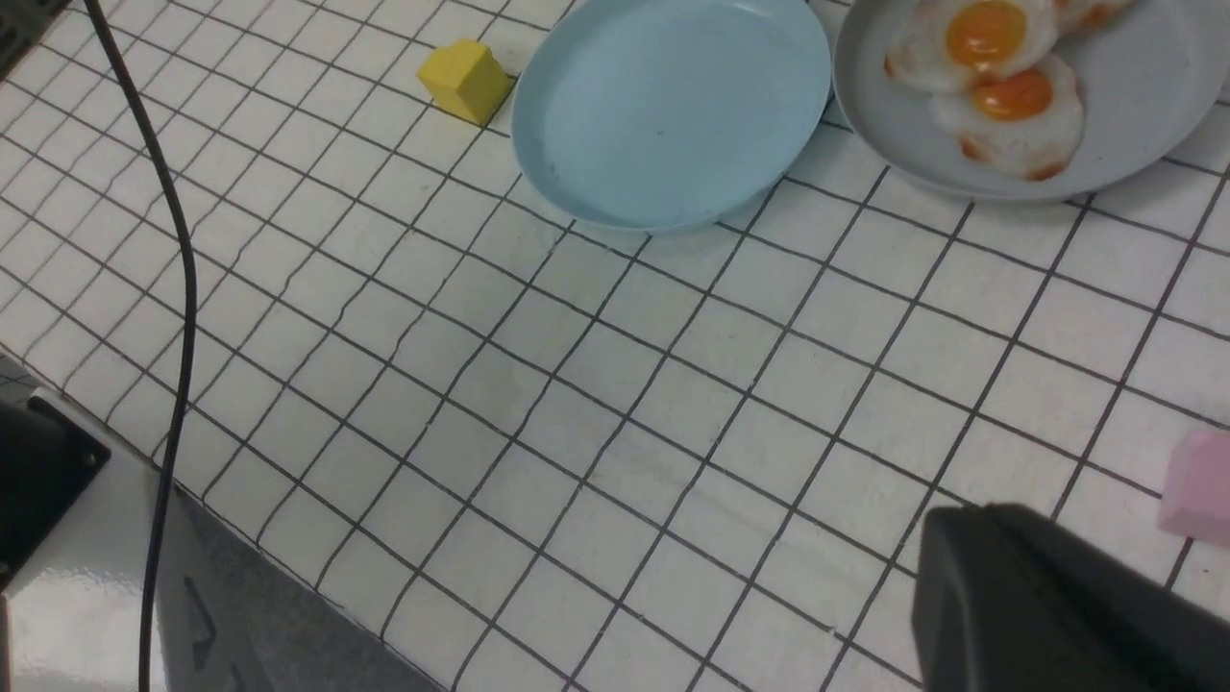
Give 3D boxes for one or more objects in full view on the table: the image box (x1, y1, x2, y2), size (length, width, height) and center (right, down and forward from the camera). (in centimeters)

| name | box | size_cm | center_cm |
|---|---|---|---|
| yellow cube | [417, 39, 512, 126] | [3.8, 3.7, 3.8] | [-9.2, -16.2, 55.0] |

